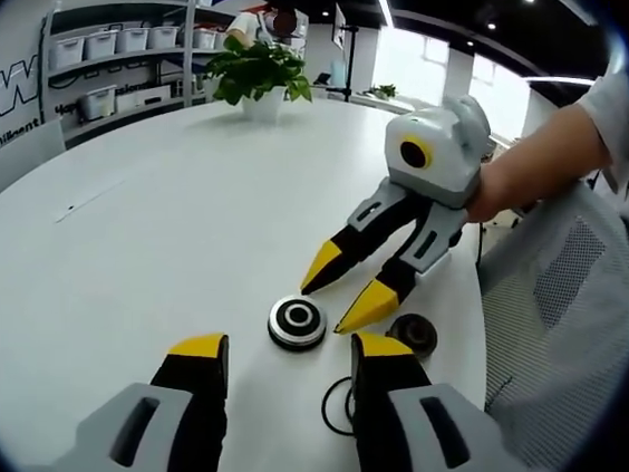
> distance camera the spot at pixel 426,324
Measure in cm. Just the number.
16.6
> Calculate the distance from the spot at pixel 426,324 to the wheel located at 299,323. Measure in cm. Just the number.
10.2
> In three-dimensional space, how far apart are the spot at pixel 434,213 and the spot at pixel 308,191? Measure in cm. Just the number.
21.7
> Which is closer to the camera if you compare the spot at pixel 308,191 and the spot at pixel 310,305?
spot at pixel 310,305
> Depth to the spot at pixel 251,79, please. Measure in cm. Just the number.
59.0
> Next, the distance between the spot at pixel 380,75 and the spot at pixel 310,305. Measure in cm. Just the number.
557.1
